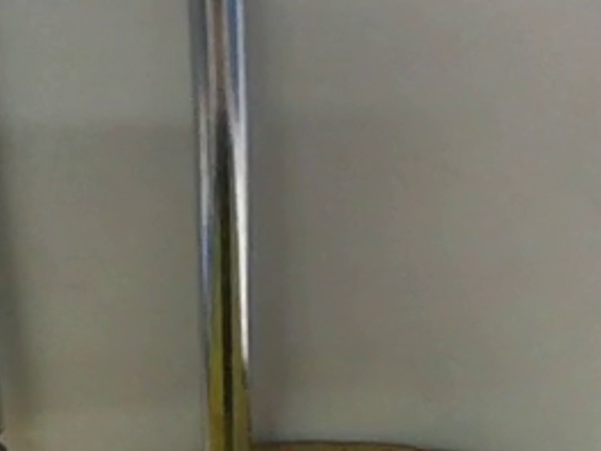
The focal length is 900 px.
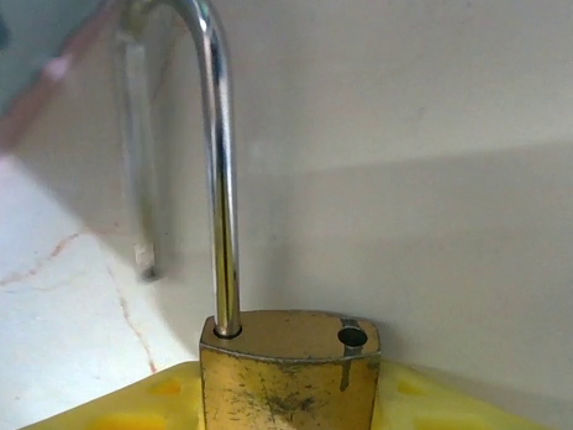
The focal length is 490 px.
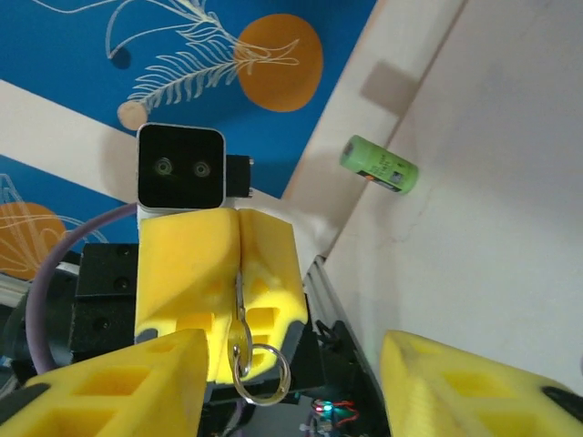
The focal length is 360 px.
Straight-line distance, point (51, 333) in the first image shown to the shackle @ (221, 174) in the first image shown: 2.2 centimetres.
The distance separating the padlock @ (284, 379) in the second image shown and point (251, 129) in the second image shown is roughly 4.3 centimetres.
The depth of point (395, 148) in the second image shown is 7.7 centimetres.
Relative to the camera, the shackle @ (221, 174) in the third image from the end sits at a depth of 7.2 centimetres.
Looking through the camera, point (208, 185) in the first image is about 7.3 centimetres away.
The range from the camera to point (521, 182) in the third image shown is 34.9 centimetres.
